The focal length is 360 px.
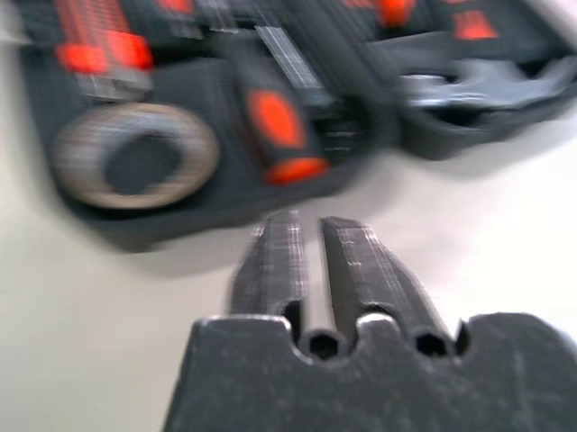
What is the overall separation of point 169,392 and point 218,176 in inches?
3.04

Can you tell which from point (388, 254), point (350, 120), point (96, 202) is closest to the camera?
point (388, 254)

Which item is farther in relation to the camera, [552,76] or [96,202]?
[552,76]

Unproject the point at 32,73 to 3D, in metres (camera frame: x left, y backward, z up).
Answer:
(0.105, -0.148, 0.059)

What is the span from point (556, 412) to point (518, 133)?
0.172 meters

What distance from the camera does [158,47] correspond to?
0.575ft

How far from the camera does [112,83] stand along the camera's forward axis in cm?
15.6

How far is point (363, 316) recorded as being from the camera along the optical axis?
0.064 m

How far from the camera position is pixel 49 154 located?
12.9 centimetres

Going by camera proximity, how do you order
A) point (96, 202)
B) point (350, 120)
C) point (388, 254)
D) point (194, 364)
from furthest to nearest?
point (350, 120), point (96, 202), point (388, 254), point (194, 364)

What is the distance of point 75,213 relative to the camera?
12.2 cm

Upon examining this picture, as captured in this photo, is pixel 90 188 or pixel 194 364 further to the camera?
pixel 90 188

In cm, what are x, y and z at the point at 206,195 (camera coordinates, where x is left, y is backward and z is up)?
(2.9, -13.5, 0.7)

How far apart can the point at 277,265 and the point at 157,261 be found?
7.5 centimetres

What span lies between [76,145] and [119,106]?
2.6cm

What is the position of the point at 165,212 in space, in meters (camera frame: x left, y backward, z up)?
(0.043, -0.129, 0.000)

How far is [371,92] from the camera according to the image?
6.02 inches

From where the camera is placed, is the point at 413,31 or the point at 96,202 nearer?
the point at 96,202

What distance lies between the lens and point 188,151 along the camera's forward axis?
0.455ft

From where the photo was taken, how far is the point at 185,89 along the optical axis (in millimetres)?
160

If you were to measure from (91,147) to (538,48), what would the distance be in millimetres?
223

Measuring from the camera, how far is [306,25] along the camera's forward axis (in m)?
0.175
